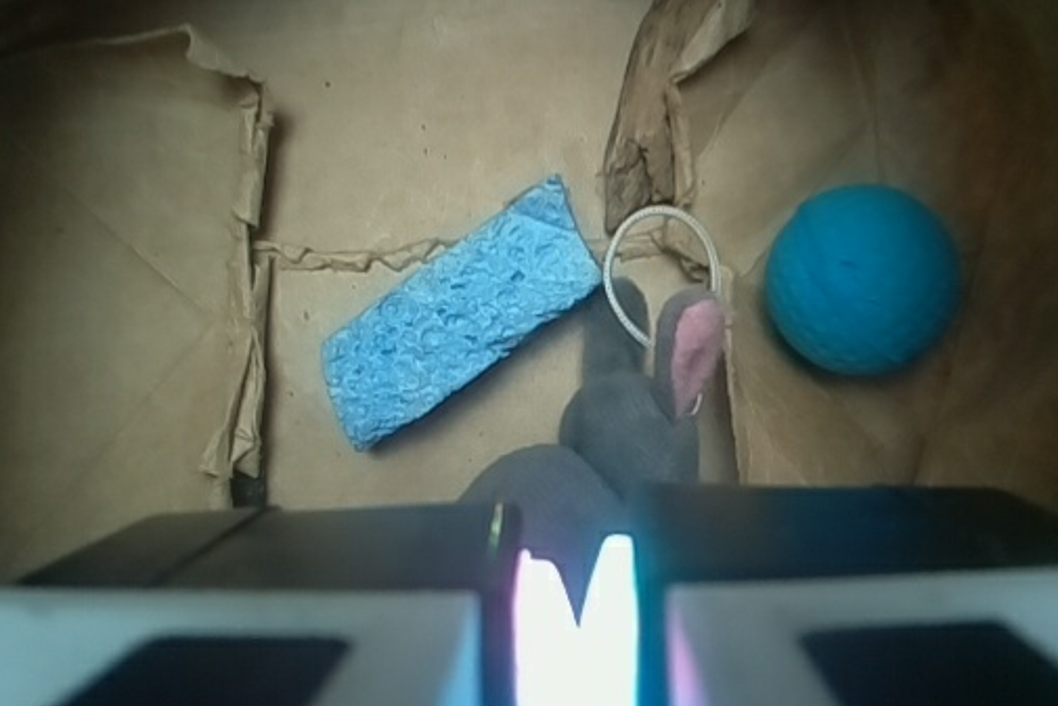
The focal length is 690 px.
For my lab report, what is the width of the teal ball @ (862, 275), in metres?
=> 0.040
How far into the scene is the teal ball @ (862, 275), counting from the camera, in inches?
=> 5.5
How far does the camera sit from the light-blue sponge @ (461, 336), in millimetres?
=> 153
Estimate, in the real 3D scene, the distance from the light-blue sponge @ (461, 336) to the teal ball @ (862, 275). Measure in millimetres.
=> 85
